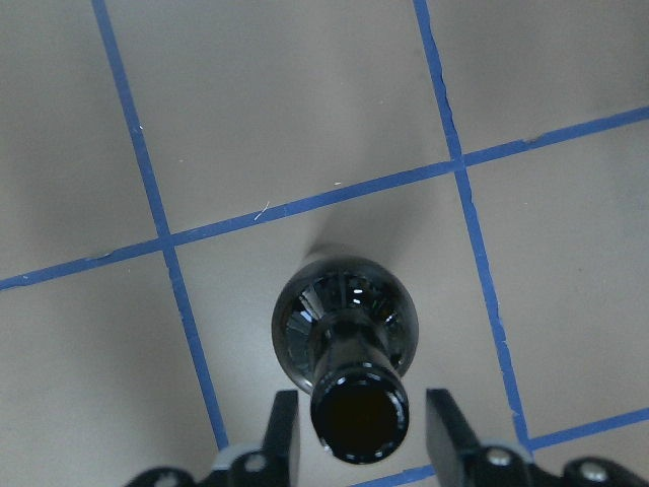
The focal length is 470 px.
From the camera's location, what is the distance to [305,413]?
0.382 metres

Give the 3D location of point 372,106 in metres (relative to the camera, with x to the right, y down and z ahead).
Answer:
(0.033, -0.106, 0.368)

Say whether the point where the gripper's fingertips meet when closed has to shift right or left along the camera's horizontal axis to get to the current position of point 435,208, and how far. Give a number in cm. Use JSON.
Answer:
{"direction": "right", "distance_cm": 7.3}

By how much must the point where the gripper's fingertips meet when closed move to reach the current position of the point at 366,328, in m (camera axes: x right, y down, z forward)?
(0.004, -0.024, 0.031)

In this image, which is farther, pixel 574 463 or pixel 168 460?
pixel 168 460

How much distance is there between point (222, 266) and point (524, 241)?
24.3 centimetres

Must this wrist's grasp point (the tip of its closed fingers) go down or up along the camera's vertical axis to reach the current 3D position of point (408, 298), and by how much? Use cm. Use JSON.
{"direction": "up", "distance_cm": 3.2}

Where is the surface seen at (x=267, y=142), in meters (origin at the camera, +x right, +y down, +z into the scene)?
(-0.050, -0.077, 0.370)

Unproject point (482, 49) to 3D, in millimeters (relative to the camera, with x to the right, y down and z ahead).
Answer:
(118, -149, 365)

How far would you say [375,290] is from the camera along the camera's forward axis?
21.4 centimetres

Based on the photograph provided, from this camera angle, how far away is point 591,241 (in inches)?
14.76

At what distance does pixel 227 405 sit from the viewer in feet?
1.257

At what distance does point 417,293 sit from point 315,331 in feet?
0.631

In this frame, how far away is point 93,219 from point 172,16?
17.1 cm

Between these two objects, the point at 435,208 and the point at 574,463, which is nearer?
the point at 574,463

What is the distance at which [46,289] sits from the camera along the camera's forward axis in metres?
0.377

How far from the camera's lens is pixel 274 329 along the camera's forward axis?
22.3cm

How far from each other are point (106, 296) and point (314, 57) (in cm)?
25.2

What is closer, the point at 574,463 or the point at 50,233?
the point at 574,463

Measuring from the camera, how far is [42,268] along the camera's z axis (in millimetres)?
376

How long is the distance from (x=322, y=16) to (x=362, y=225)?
0.542ft

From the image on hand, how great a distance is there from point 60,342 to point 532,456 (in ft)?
1.307

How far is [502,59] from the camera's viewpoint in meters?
0.366

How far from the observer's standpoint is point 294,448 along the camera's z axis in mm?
136

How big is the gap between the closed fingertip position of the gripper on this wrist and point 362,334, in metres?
0.031
